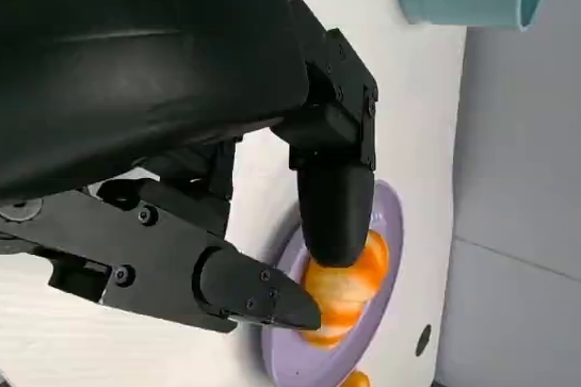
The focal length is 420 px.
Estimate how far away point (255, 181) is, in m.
0.268
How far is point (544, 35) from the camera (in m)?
0.476
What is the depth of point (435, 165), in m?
0.530
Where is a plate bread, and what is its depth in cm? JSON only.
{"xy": [369, 265], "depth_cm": 33.5}
